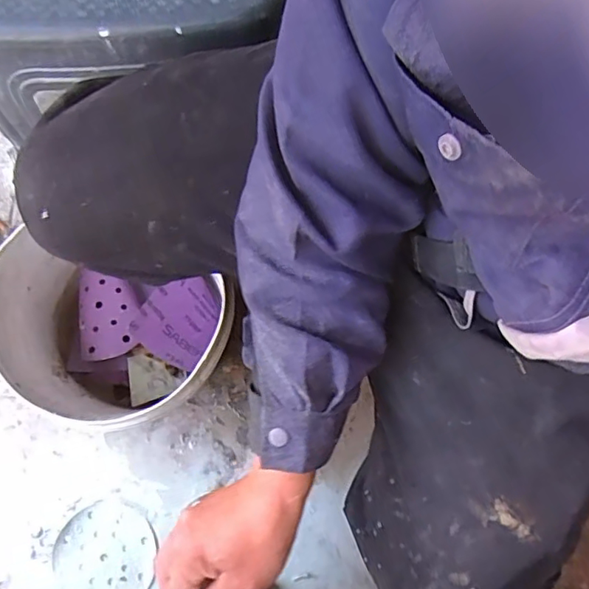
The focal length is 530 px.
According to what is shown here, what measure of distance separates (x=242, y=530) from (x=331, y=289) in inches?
7.93

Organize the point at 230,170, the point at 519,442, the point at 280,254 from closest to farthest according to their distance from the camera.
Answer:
the point at 280,254, the point at 230,170, the point at 519,442

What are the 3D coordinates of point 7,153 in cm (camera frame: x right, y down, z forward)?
(-47.6, -23.3, 84.7)

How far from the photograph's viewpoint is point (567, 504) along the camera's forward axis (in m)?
0.462

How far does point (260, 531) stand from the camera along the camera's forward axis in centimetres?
41.4

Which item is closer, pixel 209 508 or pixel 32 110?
pixel 209 508

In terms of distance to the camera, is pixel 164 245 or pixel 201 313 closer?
pixel 164 245

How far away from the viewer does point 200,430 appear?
2.579 feet

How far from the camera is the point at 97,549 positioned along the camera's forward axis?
2.445 feet

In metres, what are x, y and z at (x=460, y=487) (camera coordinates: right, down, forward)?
(0.143, 0.166, 0.470)

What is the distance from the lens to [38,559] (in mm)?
741

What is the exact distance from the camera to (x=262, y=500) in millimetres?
415

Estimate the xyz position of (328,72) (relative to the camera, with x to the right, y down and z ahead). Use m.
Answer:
(0.018, -0.121, 0.283)

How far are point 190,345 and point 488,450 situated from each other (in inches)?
16.05

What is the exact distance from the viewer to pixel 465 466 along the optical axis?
18.28 inches

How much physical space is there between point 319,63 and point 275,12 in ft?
1.141

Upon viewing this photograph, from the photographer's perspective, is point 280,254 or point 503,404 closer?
point 280,254

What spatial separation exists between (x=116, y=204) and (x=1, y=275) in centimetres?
26.2

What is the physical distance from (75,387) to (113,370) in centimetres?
5.2

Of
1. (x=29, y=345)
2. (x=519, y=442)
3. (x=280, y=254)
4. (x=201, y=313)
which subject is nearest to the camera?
(x=280, y=254)

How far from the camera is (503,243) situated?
0.266m

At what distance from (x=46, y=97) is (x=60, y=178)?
0.949 feet

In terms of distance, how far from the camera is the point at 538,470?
0.456 m
